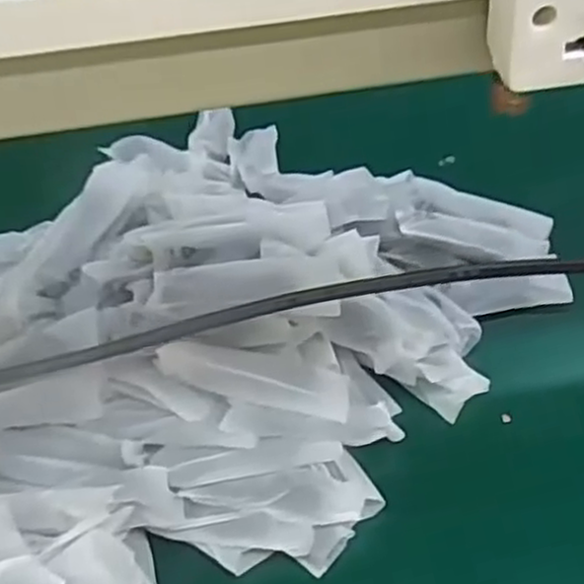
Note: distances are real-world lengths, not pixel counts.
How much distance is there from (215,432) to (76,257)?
0.243 meters

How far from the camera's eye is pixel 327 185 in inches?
28.55

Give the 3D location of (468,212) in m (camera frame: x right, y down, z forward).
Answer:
(0.191, -0.084, 0.790)

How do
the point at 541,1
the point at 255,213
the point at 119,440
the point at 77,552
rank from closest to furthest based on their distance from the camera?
the point at 541,1, the point at 77,552, the point at 119,440, the point at 255,213

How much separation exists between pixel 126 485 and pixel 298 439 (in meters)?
0.134

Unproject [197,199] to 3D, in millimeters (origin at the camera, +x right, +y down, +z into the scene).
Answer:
(-82, -82, 722)

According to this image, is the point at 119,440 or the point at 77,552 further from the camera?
the point at 119,440

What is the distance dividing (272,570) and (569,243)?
0.432 meters

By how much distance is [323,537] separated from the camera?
595mm

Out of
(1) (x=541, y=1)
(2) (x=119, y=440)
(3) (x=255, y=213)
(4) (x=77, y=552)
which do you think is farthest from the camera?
(3) (x=255, y=213)

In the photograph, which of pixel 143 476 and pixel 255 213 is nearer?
pixel 143 476

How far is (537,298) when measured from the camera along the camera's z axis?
71.3 centimetres

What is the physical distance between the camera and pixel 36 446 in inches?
24.54

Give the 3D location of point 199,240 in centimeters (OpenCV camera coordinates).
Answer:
(-7.5, -4.2, 67.0)

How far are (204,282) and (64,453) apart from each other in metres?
0.175

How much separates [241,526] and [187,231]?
0.846 feet

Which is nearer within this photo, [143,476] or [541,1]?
[541,1]

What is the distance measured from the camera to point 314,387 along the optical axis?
24.17 inches

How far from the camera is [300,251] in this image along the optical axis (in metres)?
0.679

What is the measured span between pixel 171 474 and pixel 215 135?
1.459ft

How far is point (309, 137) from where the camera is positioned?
0.921 m

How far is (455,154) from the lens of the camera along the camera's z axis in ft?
2.815

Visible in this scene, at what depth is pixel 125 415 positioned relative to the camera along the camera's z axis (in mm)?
624
